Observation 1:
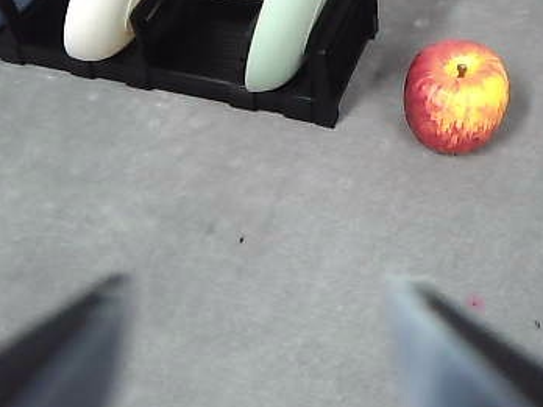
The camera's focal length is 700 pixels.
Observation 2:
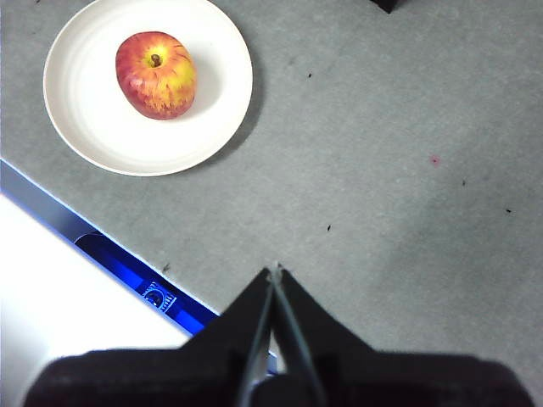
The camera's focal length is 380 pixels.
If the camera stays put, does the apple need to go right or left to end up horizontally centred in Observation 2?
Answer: right
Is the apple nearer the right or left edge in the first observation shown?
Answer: right
